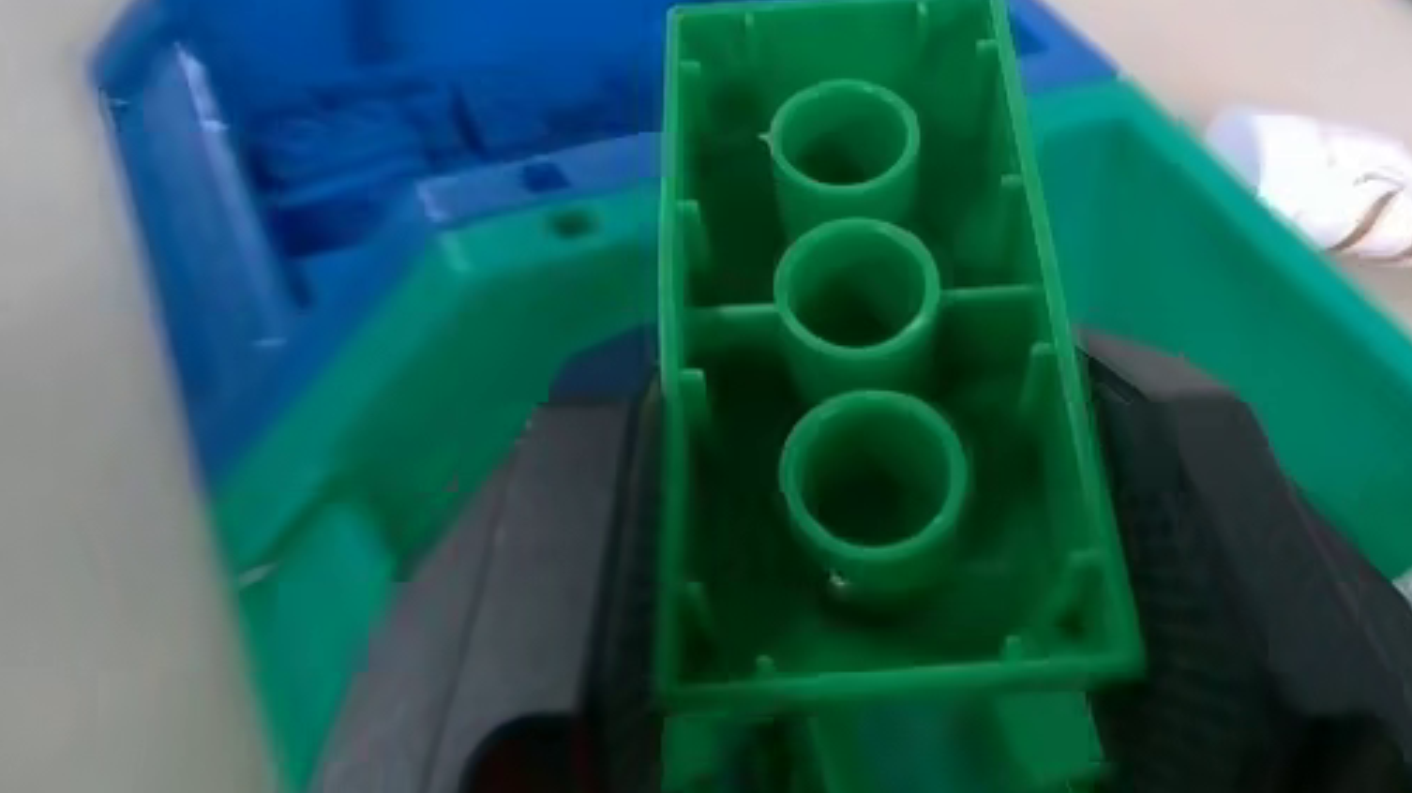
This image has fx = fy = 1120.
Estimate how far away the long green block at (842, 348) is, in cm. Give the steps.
Actual size ≈ 2.8 cm
Edges: (661, 361), (1068, 334)
Apparent size = √((1068 - 661)² + (361 - 334)²) = 408 px
Distance from the camera = focal length · actual size / apparent size = 1120 · 2.8 / 408 = 7.7 cm
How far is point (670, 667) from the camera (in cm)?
6.7
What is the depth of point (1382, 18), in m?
0.46
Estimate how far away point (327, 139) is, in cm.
24.8
